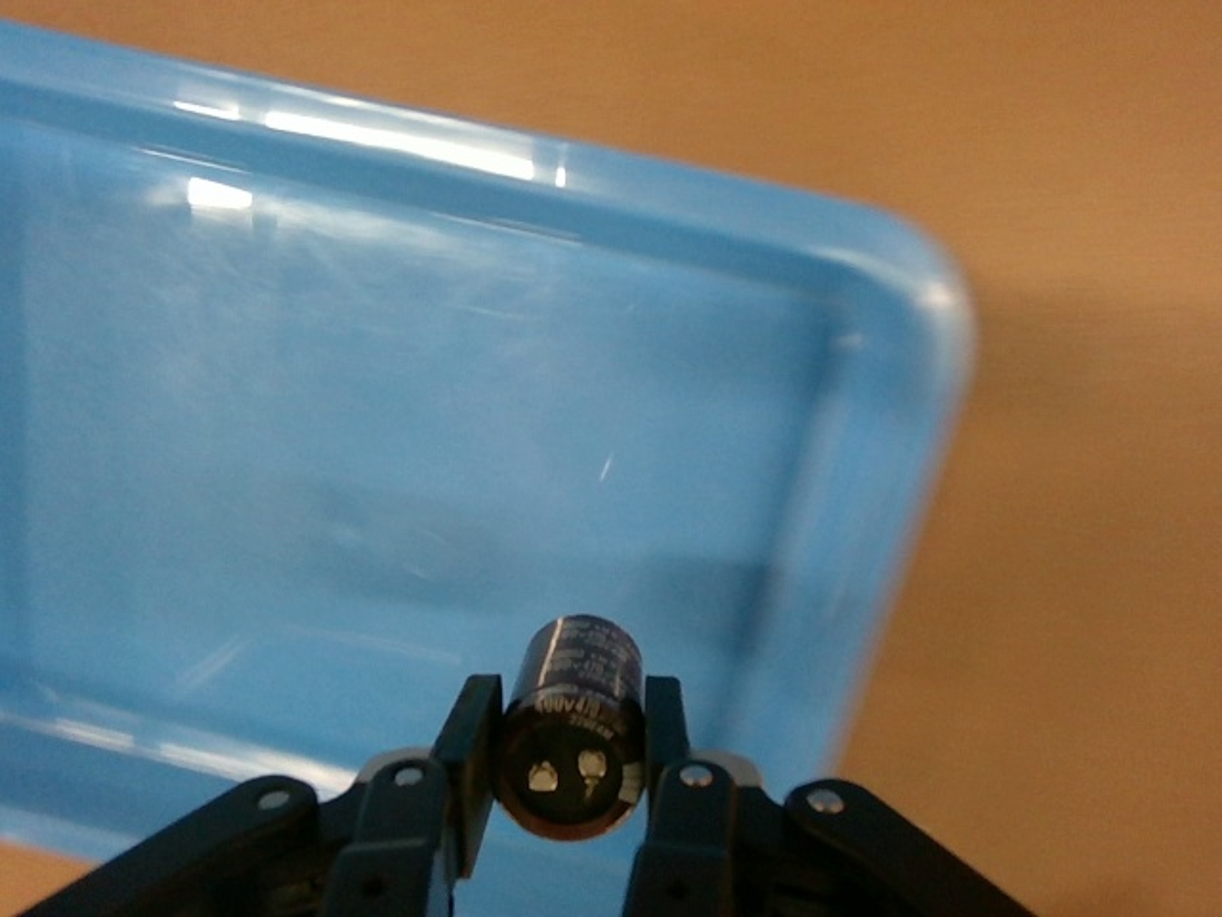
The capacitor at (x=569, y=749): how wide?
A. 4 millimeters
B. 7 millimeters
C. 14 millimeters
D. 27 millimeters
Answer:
D
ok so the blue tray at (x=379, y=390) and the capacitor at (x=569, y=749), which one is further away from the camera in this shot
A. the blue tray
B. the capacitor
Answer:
A
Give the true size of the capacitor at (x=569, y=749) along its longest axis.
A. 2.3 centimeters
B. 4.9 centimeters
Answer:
B
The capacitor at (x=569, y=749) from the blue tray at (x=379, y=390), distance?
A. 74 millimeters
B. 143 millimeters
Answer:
B
